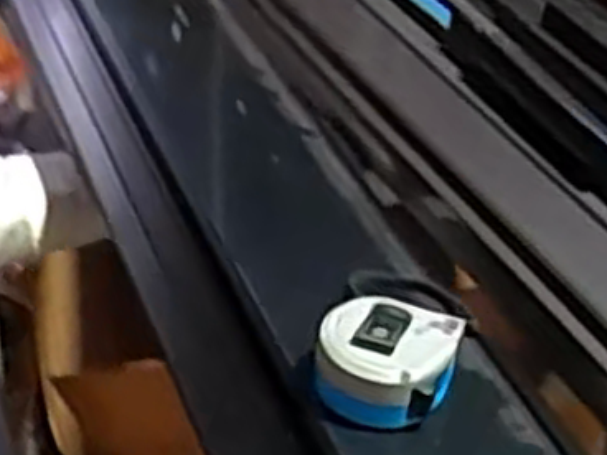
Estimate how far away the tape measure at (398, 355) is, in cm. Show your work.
Opposite edges: (311, 359), (457, 359)
True span ~ 7.3 cm
Span in pixels = 457 - 311 = 146 px
Focal length ~ 1150 px
Depth = focal length * true span / span in pixels = 1150 * 7.3 / 146 = 57.5 cm
